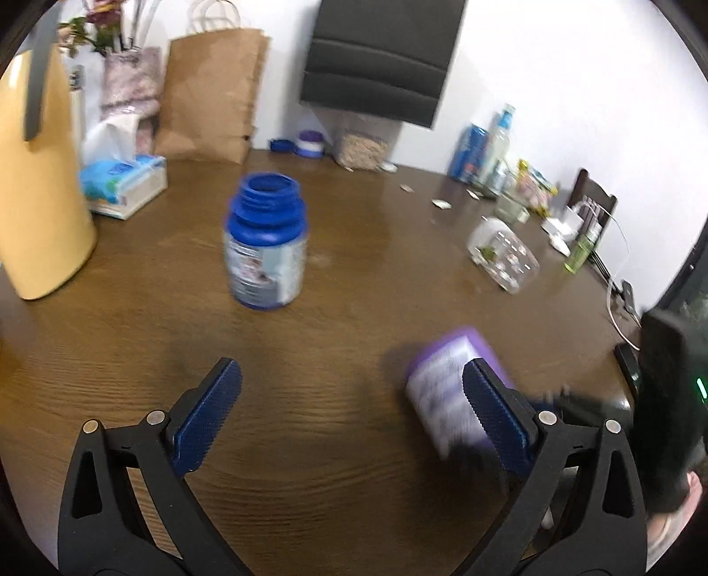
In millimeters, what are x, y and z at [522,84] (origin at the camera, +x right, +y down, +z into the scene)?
(470, -545, 490)

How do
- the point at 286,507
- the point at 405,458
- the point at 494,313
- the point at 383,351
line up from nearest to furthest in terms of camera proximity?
the point at 286,507 → the point at 405,458 → the point at 383,351 → the point at 494,313

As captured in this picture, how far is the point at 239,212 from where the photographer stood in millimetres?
169

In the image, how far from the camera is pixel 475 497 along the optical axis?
13.3cm

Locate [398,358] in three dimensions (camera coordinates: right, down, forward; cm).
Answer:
(3.8, 6.2, 21.5)

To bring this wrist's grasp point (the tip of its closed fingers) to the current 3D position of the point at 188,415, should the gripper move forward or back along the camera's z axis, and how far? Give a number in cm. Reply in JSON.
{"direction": "back", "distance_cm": 6.4}

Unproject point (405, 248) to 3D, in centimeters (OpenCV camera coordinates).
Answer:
(6.7, -4.2, 33.8)

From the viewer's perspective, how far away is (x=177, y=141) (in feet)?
1.267

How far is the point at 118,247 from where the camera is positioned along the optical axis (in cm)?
22.0

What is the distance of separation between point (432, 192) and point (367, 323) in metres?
0.397

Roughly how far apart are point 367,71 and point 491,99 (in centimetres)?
40.2

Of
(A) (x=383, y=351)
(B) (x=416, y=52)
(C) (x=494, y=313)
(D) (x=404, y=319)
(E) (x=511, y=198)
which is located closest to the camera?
(A) (x=383, y=351)

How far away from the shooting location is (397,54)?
336 millimetres

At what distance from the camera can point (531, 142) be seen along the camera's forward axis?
63.3 cm

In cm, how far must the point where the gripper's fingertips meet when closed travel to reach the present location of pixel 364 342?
9.0

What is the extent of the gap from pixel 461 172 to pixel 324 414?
680 millimetres

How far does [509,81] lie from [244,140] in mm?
678

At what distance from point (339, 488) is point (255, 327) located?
0.134 meters

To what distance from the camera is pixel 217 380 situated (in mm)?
87

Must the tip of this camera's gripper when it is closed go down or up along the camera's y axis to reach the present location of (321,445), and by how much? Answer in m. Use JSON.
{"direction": "down", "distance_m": 0.069}

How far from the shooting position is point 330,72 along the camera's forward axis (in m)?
0.352

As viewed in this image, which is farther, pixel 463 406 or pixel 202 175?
pixel 202 175

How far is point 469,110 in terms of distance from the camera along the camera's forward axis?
55.0 cm

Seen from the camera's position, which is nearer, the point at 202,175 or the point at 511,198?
the point at 202,175

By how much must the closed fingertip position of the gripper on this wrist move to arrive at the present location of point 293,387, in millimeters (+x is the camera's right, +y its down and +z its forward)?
(-41, 38, 45)

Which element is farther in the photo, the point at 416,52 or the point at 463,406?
the point at 416,52
